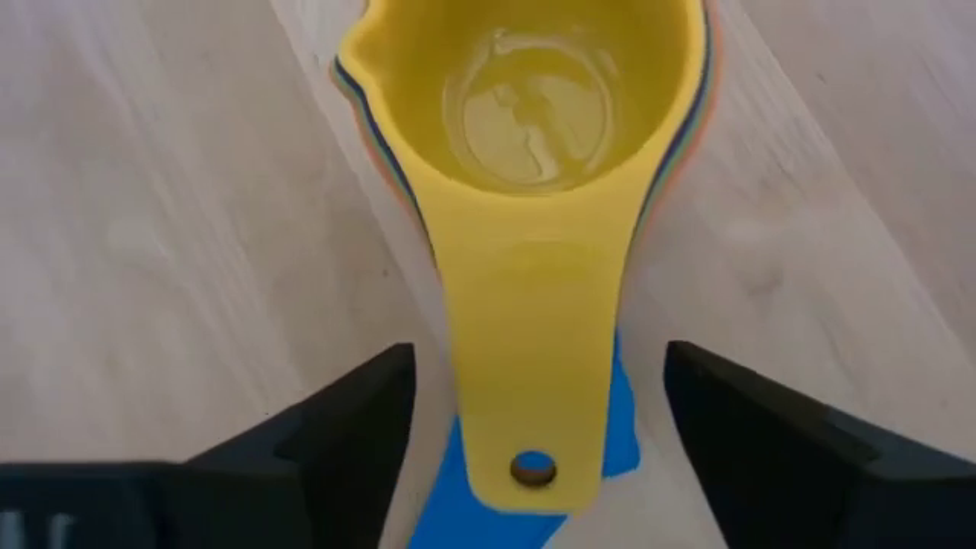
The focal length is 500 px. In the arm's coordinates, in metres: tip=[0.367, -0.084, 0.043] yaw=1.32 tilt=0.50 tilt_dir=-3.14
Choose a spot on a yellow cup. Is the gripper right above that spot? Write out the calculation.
Yellow cup: pixel (529, 99)
Spot straight below the gripper: (538, 361)
Error right in the picture ≈ -0.002 m
Error up in the picture ≈ 0.063 m
Picture right, in the arm's axes = (cos(yaw), sin(yaw)) = (cos(1.32), sin(1.32)) = (0.248, 0.969)
Picture up, in the arm's axes = (-sin(yaw), cos(yaw)) = (-0.969, 0.248)
Move = error right × picture right + error up × picture up = -0.002 × (0.248, 0.969) + 0.063 × (-0.969, 0.248) = (-0.062, 0.014) m
Goal = tip + move = (0.367, -0.084) + (-0.062, 0.014) = (0.305, -0.070) m
Length of the move = √((-0.062)² + 0.014²) = 0.064 m
Lined up (within 0.02 m)? 0.064 ≥ 0.02, so no
